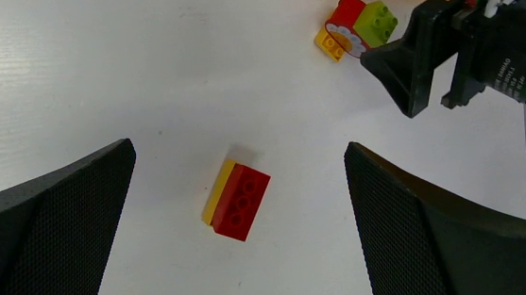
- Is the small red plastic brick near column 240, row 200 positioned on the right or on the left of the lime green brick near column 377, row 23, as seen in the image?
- left
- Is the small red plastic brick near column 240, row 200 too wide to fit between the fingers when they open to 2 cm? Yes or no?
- yes
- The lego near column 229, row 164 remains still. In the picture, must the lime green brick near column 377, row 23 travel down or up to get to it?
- down
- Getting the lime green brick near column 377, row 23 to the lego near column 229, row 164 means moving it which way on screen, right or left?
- left
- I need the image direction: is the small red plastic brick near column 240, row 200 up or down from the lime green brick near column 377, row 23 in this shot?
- down
